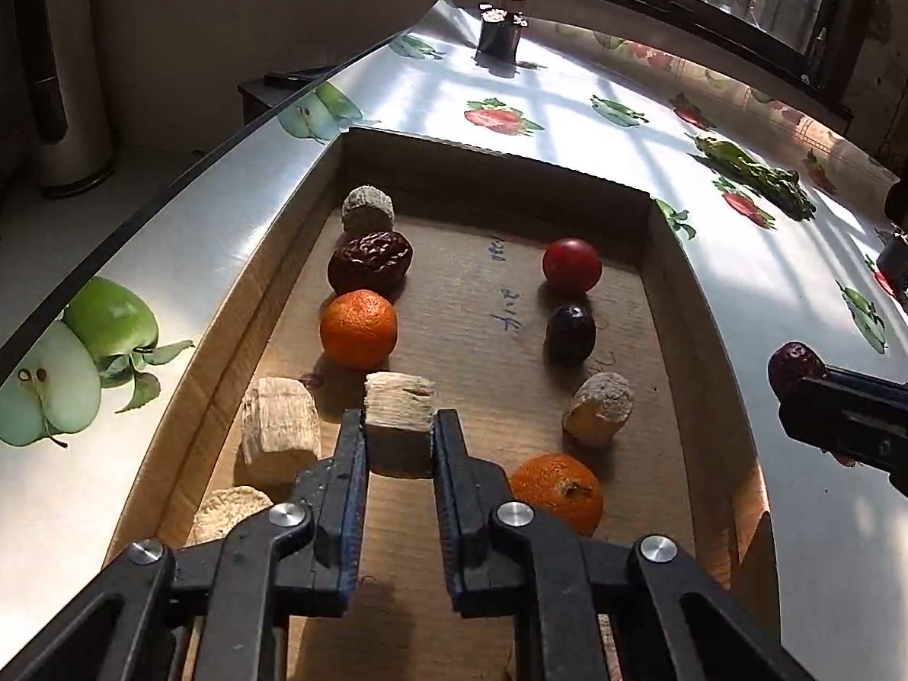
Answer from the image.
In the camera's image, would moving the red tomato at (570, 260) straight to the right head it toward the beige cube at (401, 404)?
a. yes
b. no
b. no
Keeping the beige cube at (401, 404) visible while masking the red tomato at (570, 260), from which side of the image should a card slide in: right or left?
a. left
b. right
b. right
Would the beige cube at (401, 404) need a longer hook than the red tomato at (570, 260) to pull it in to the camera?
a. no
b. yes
a. no
